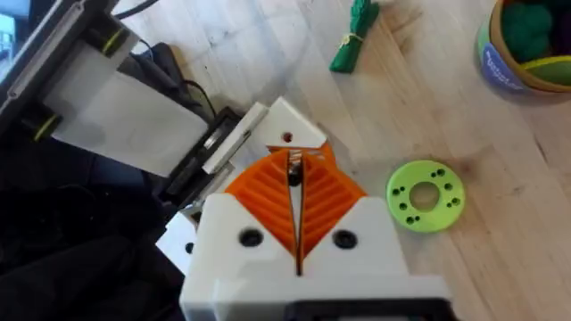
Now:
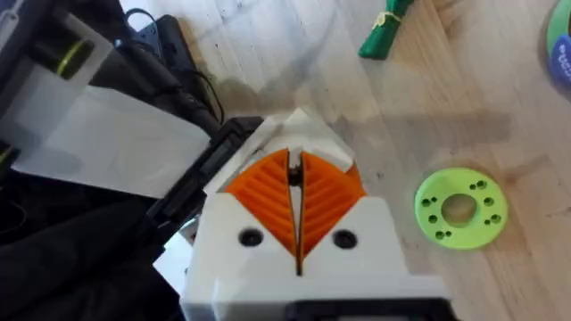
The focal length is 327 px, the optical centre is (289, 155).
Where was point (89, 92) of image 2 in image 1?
[118, 75]
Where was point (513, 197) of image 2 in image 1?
[468, 183]
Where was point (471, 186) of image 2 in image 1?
[432, 174]
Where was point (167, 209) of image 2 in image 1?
[170, 188]
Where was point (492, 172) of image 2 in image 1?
[449, 162]
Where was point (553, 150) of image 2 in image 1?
[496, 140]
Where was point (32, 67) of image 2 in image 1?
[82, 49]
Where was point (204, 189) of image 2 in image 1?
[204, 166]
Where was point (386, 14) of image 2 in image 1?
[350, 35]
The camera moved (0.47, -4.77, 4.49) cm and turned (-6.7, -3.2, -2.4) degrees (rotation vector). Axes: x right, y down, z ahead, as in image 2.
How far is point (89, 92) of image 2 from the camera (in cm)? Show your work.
Match in image 1: (118, 75)
Lens distortion: small
Corrected for the turn = (118, 75) rotated by (6.7, 3.2, 2.4) degrees = (139, 29)
Disparity in y = 29 - 92 = -63 px
Pixels from centre = 29 - 155 = -126 px
Depth = (focal length * move down - pixels from centre * move ahead) / disparity = (327 * (-4.77) - (-126) * 4.49) / (-63) = (-1559.79 - (-565.74)) / (-63) = -994.05 / (-63) = 15.8 cm
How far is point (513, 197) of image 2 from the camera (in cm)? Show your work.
Match in image 1: (468, 183)
Lens distortion: small
Corrected for the turn = (468, 183) rotated by (6.7, 3.2, 2.4) degrees = (491, 153)
Disparity in y = 153 - 197 = -44 px
Pixels from centre = 153 - 155 = -2 px
Depth = (focal length * move down - pixels from centre * move ahead) / disparity = (327 * (-4.77) - (-2) * 4.49) / (-44) = (-1559.79 - (-8.98)) / (-44) = -1550.81 / (-44) = 35.2 cm
